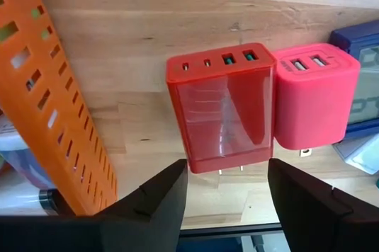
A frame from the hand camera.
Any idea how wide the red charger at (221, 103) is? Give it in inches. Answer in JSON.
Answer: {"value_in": 1.7}
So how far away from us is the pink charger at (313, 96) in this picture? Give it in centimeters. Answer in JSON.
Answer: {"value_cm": 9.2}
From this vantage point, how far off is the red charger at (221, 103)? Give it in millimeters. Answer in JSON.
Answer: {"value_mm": 96}
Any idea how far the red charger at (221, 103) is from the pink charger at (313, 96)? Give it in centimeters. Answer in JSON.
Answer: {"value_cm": 3.7}
